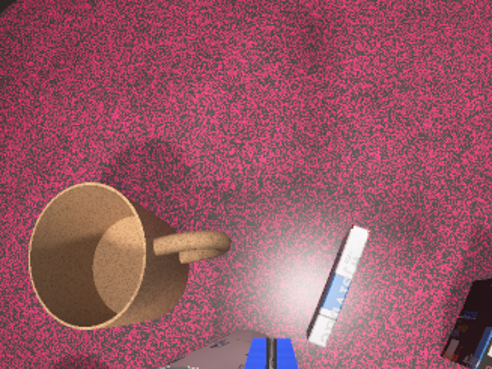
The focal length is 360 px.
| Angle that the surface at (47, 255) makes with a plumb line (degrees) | 0 |
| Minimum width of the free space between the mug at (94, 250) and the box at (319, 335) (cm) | 5.9 |
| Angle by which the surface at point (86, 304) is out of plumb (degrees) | 1 |
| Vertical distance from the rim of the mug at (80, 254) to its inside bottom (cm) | 6.9 |
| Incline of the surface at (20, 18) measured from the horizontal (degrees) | 0 |
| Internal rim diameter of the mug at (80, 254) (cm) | 7.7 |
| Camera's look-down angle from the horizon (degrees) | 70 |
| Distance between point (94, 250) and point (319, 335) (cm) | 17.2 |
